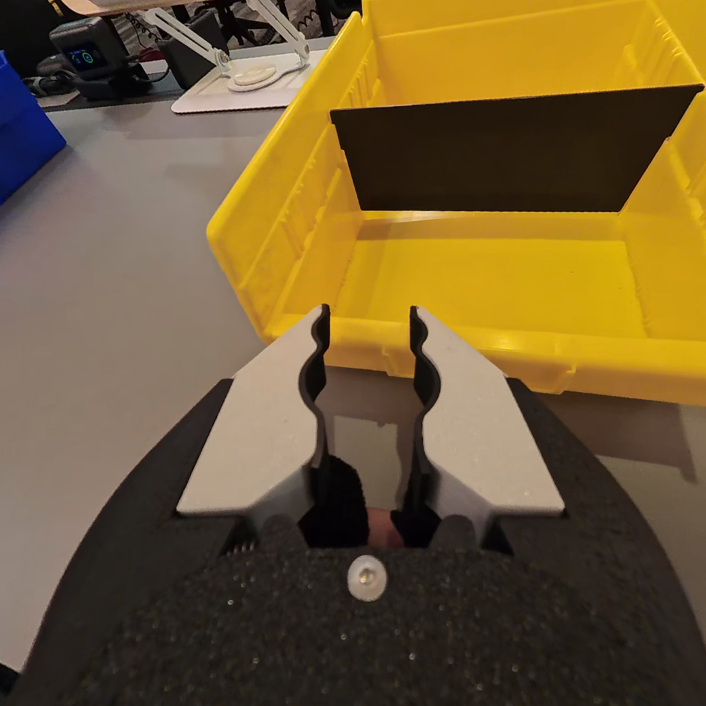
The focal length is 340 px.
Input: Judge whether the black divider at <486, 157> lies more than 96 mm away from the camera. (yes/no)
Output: Yes.
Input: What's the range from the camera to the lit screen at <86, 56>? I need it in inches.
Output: Approx. 21.1 in.
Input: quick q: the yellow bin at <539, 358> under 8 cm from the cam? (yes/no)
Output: No.
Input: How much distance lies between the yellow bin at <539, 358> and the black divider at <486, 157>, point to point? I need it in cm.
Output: Approx. 14.7 cm.
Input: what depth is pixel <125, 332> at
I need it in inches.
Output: Approx. 10.7 in.
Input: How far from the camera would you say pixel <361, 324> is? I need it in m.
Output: Approx. 0.152 m.
